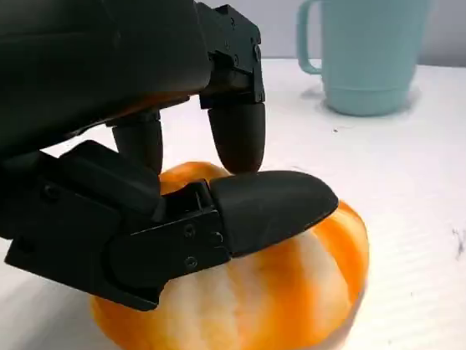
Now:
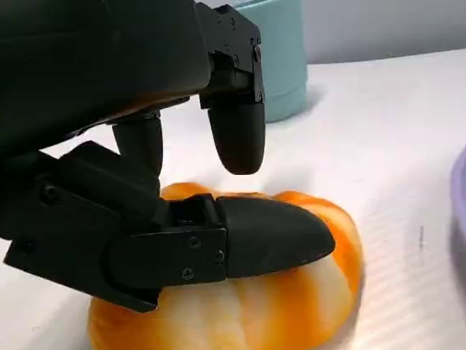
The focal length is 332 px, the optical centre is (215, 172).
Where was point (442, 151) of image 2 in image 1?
out of view
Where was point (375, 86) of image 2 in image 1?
out of view
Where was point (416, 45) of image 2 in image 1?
out of view
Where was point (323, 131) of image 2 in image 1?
[431, 135]
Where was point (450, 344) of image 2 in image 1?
out of view
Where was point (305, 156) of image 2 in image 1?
[418, 159]
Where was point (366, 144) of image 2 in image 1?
out of view
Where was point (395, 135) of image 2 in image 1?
out of view
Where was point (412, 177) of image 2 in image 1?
out of view
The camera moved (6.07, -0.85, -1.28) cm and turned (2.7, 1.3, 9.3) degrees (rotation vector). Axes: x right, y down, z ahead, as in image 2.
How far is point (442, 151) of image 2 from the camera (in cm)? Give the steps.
Match in image 1: out of view, so can't triangulate
Estimated depth ≈ 18.6 cm
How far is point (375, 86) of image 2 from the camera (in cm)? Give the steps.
Match in image 1: out of view, so can't triangulate
Estimated depth ≈ 29.6 cm
